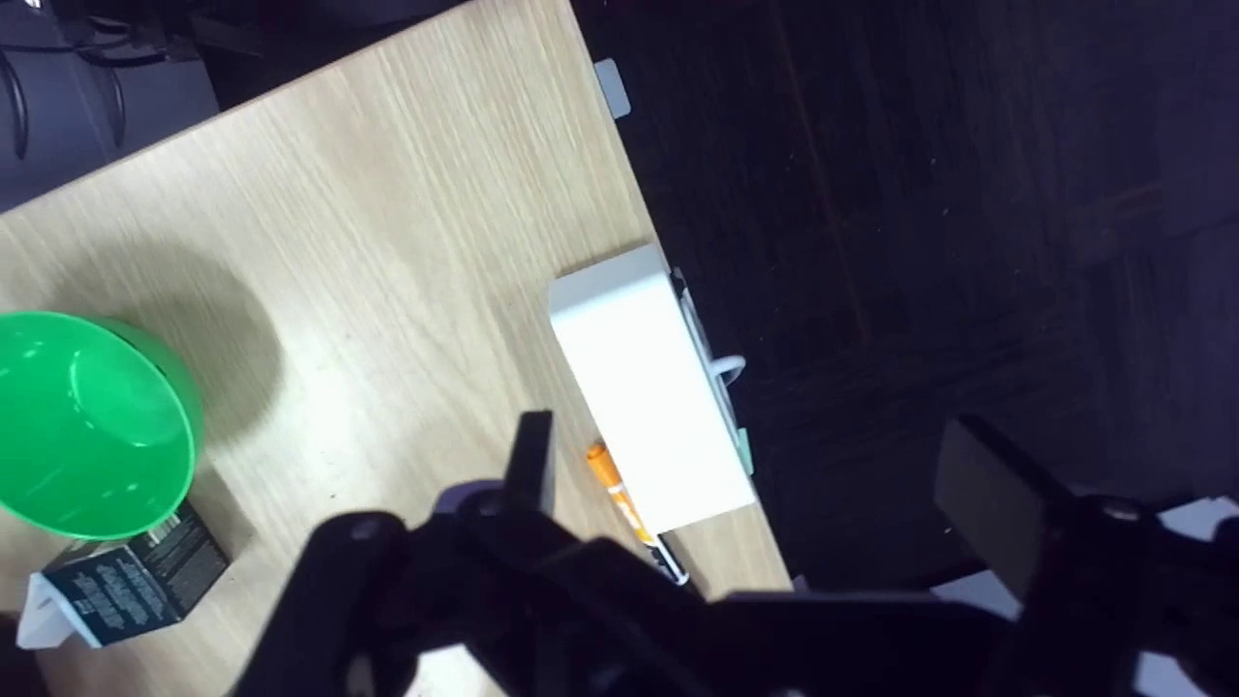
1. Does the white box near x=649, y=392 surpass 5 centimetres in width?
yes
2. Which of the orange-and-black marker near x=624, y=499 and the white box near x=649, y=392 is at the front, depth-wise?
It looks like the white box is nearer.
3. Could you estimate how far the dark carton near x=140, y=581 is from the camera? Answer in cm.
I'd estimate 48.4 centimetres.
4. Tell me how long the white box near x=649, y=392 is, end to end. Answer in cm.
Somewhere around 17.8 centimetres.
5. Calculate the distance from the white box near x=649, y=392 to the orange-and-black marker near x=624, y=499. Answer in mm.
Somewhere around 106 millimetres.
